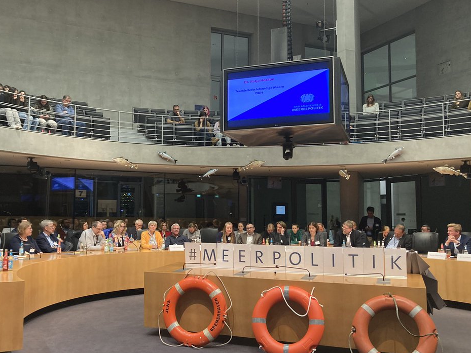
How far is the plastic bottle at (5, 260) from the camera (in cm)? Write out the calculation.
Opposite edges: (5, 250), (5, 271)
Real size ~ 25.4 cm
Apparent size = 271 - 250 = 21 px
Focal length ~ 480 px
Distance from the camera = focal length * real size / apparent size = 480 * 25.4 / 21 = 580.6 cm
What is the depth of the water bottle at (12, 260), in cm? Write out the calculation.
Opposite edges: (11, 250), (10, 270)
Real size ~ 24.8 cm
Apparent size = sqrt((11 - 10)**2 + (270 - 250)**2) = 20 px
Distance from the camera = focal length * real size / apparent size = 480 * 24.8 / 20 = 595.2 cm
